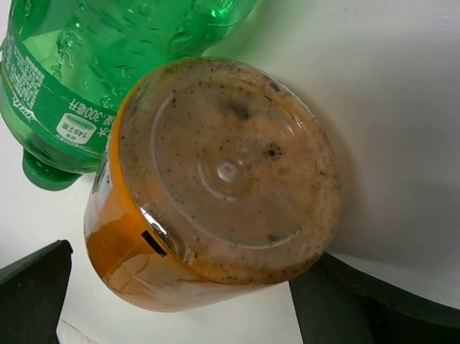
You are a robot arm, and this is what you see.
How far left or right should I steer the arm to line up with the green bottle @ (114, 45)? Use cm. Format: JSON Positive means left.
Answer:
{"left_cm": 1.5}
